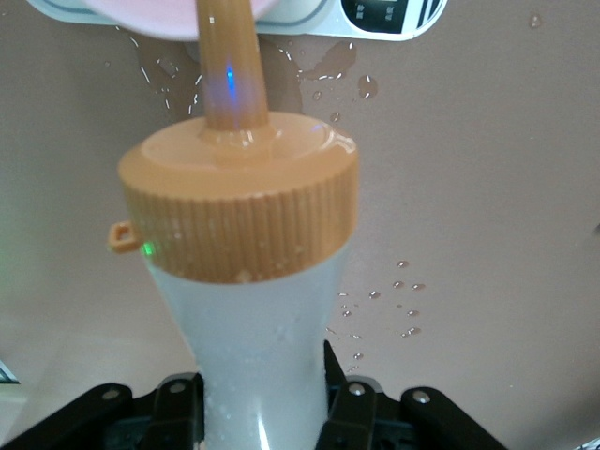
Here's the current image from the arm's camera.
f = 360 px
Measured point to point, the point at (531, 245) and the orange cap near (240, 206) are 29.2 cm apart.
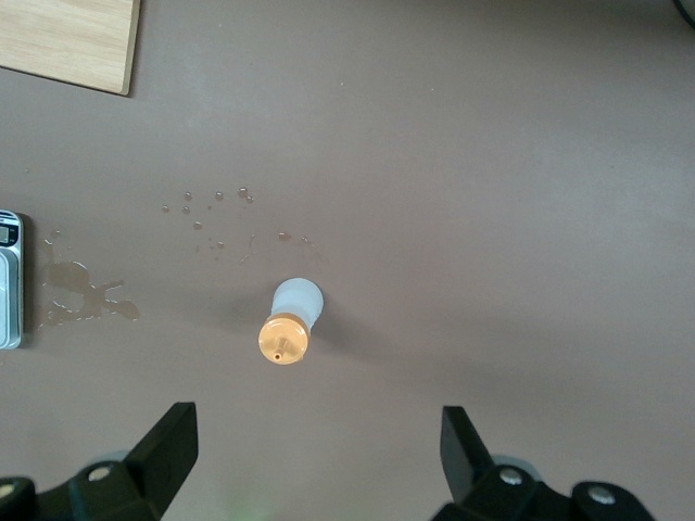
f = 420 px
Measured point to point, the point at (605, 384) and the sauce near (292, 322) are 48.5 cm apart.
